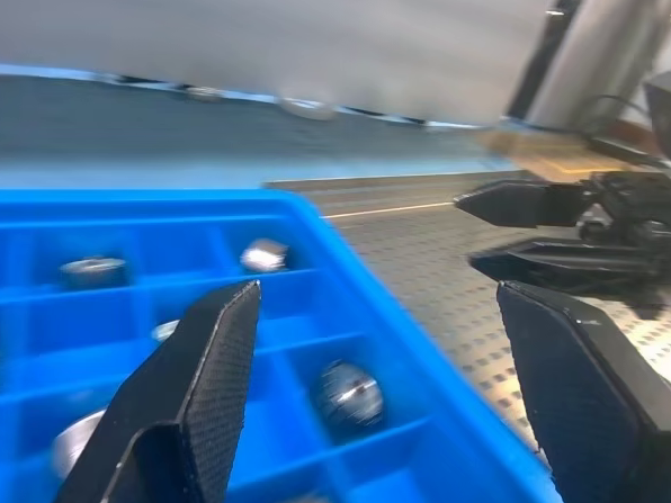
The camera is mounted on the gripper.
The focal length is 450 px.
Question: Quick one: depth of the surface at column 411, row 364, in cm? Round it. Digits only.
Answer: 21

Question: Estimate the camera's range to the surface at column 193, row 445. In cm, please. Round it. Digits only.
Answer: 6

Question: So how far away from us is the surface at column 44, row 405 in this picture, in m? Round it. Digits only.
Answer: 0.16

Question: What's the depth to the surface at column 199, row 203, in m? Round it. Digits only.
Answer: 0.27

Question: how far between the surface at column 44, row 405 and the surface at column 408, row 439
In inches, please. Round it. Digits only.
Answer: 6

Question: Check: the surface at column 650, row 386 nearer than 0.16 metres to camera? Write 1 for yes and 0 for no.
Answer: 1

